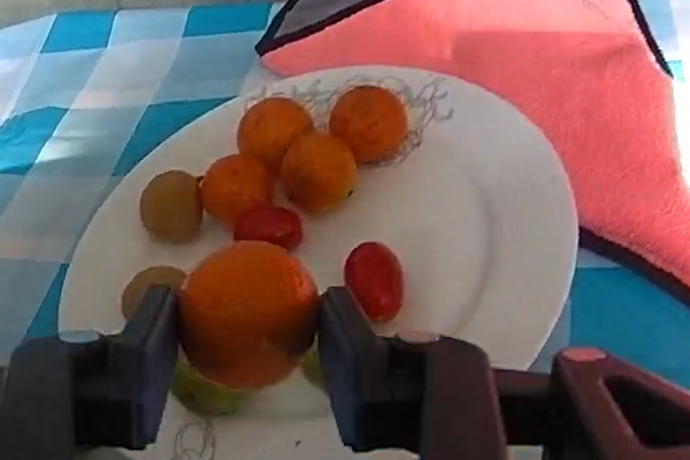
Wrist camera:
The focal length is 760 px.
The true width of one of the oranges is 31 millimetres.
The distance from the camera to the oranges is 297 millimetres.
